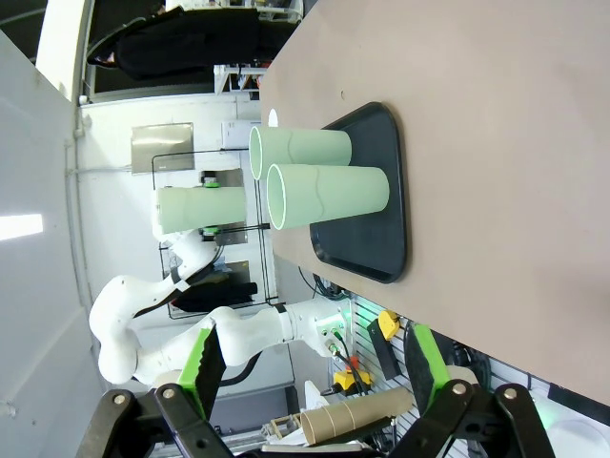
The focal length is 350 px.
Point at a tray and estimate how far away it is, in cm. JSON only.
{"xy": [365, 245], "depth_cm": 56.0}
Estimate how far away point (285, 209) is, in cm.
42.0
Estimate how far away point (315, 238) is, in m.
0.750
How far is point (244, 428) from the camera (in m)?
4.826
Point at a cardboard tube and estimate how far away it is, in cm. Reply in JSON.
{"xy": [334, 420], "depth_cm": 65.2}
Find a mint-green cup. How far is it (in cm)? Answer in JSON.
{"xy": [306, 195], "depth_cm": 42.5}
